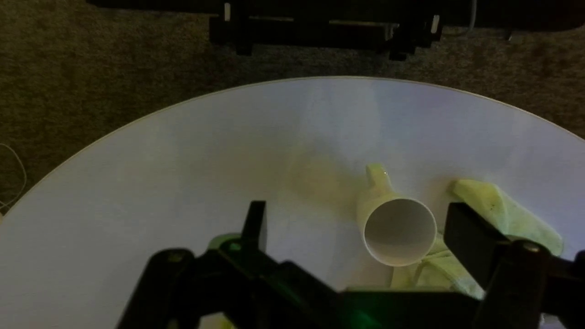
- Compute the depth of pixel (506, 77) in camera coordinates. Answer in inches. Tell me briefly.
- Roughly 46.1 inches.
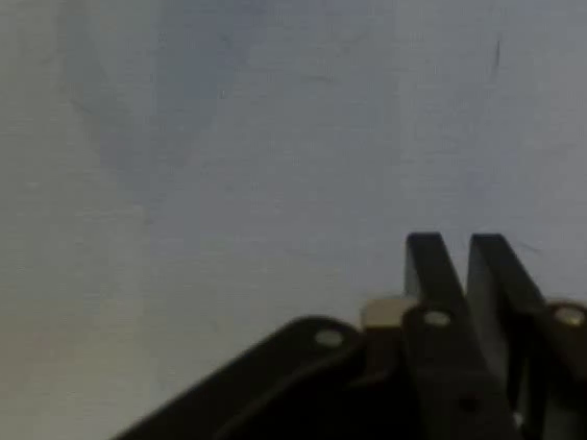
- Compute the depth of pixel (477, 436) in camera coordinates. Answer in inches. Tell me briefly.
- Roughly 3.6 inches.
